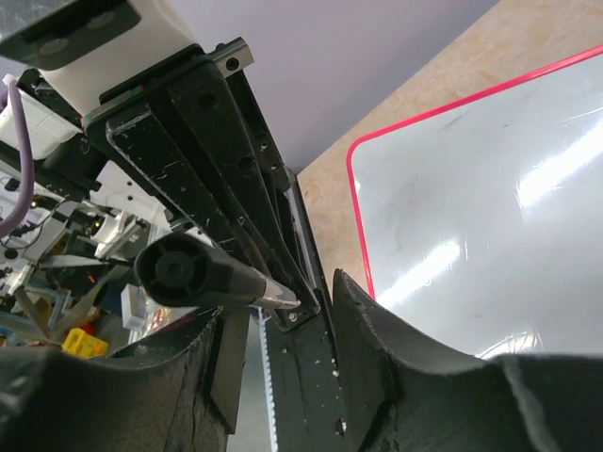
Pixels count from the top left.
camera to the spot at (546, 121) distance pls About 27.8 centimeters.
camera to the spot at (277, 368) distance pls About 55.7 centimeters.
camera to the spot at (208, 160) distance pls About 16.5 centimeters.
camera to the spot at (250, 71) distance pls About 70.5 centimeters.
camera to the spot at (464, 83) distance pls About 59.8 centimeters.
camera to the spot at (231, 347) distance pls About 10.3 centimeters.
